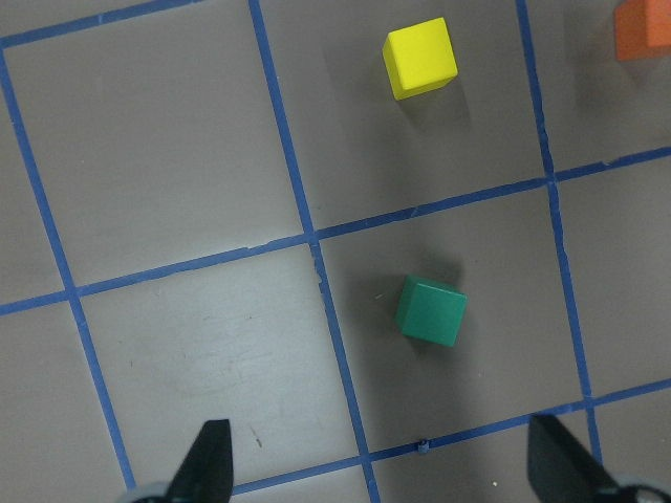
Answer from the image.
Prompt: Give me the depth of the block at (430, 314).
Response: 44.0cm

Prompt: alignment move for the yellow cube at (417, 55)?
Response: Right 5.3cm / up 19.6cm

Prompt: Is the block at (430, 314) on the gripper's right or left side?
Response: Right

